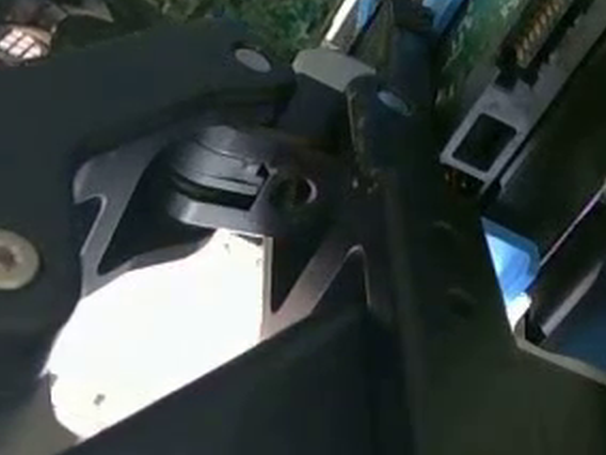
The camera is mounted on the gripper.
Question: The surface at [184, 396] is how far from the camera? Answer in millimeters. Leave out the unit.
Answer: 74

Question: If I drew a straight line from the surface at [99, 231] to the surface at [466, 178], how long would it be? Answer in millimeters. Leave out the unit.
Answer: 61

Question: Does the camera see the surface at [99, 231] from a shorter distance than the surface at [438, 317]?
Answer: no

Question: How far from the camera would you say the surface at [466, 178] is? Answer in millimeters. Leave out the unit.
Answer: 136

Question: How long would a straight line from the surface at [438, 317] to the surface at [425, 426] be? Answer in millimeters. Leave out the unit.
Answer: 14

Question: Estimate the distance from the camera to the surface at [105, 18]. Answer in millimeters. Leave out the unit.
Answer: 413

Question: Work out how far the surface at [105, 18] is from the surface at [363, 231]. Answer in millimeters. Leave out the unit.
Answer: 346

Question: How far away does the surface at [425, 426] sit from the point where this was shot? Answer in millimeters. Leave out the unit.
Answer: 70

